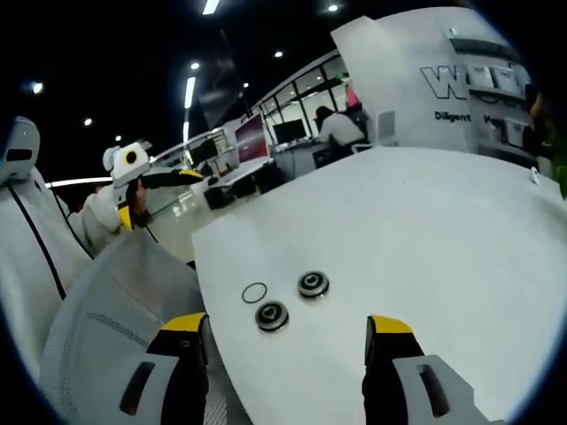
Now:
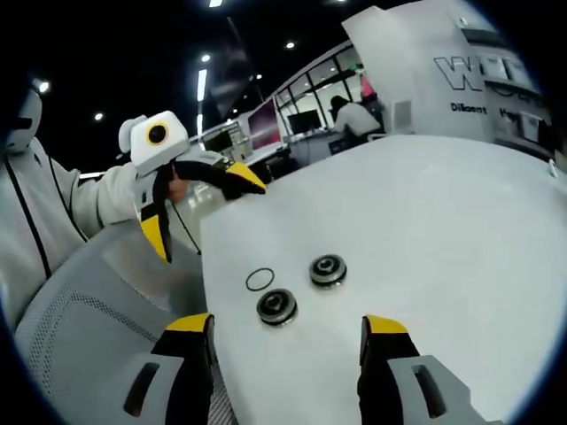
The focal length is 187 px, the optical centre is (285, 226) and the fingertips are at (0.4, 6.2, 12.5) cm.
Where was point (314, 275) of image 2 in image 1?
[302, 289]
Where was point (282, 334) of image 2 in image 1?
[278, 339]
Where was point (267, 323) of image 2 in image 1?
[264, 330]
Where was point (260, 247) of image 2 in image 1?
[250, 263]
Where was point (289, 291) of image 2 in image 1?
[281, 303]
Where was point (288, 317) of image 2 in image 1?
[282, 324]
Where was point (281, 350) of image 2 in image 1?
[279, 353]
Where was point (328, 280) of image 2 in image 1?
[313, 293]
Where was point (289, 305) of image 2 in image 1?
[282, 314]
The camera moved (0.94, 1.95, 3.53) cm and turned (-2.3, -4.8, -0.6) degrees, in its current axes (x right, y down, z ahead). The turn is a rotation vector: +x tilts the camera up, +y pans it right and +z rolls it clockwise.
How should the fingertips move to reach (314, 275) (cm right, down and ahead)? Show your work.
Same point in image 1: (302, 289)
Lens distortion: small
Corrected for the turn = (302, 289) rotated by (2.3, 4.8, 0.6) degrees = (317, 282)
Shift in y = 282 - 275 = 7 px, too small to triangulate
Depth by eye ≈ 19.7 cm
Right of the camera ≈ 3.2 cm
Down from the camera ≈ 5.4 cm
From the fingertips = (right, down, depth) - fingertips = (3.2, 5.4, 19.7) - (0.4, 6.2, 12.5) = (2.8, -0.8, 7.2) cm
If I closed now, would that point be between the fingertips? no
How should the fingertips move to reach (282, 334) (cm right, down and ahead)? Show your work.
Same point in image 1: (278, 339)
Lens distortion: too large to triangulate
Depth by eye ≈ 16.5 cm
Right of the camera ≈ -0.3 cm
Down from the camera ≈ 10.8 cm
From the fingertips = (right, down, depth) - fingertips = (-0.3, 10.8, 16.5) - (0.4, 6.2, 12.5) = (-0.7, 4.6, 4.0) cm
If I closed now, would that point be between the fingertips? no
